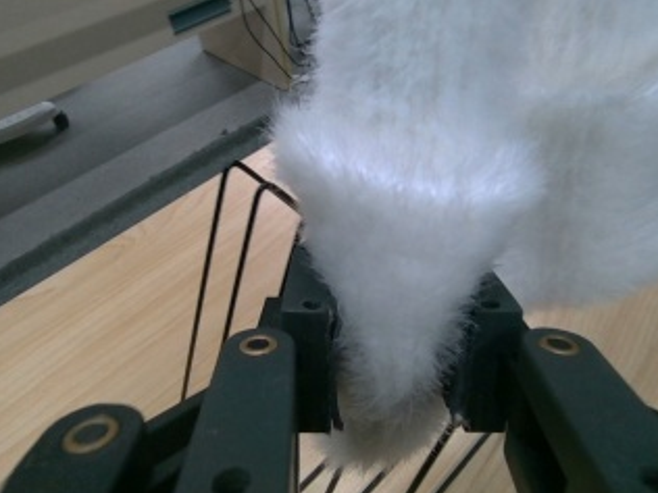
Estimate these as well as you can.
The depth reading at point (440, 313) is 82 millimetres.
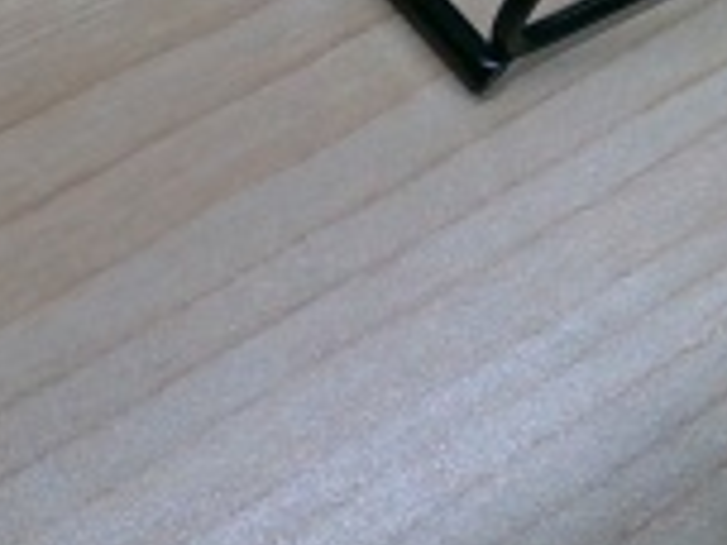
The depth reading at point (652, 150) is 127 millimetres.
